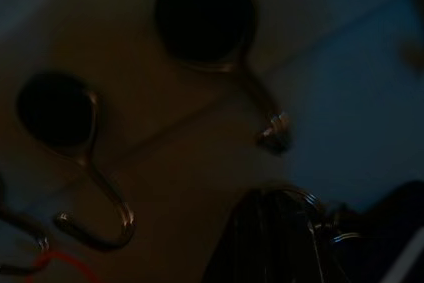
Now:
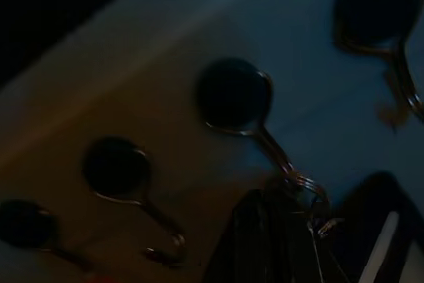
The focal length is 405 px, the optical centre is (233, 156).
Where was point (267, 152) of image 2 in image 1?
[251, 98]
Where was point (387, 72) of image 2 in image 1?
out of view
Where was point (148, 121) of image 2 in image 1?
[96, 51]
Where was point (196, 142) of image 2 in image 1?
[159, 82]
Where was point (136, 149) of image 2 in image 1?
[83, 88]
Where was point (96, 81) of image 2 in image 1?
out of view
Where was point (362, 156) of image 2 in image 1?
[376, 109]
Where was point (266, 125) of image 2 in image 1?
[249, 61]
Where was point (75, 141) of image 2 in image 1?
[6, 76]
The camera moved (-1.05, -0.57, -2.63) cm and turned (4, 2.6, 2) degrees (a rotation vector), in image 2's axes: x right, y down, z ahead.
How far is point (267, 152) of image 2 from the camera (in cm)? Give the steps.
Same point in image 1: (251, 98)
Lens distortion: small
With the camera's turn undone = (251, 98) rotated by (-4, -2.6, -2) degrees = (231, 126)
Parallax in x = 231 − 267 = -36 px
Pixels from centre = 231 − 233 = -2 px
Depth = (focal length × move right − pixels from centre × move ahead) ÷ parallax = (405 × (-1.05) − (-2) × (-2.63)) ÷ (-36) = (-425.25 − 5.26) ÷ (-36) = -430.51 ÷ (-36) = 12.0 cm
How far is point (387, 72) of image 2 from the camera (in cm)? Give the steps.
Same point in image 1: out of view, so can't triangulate
Depth ≈ 10.9 cm
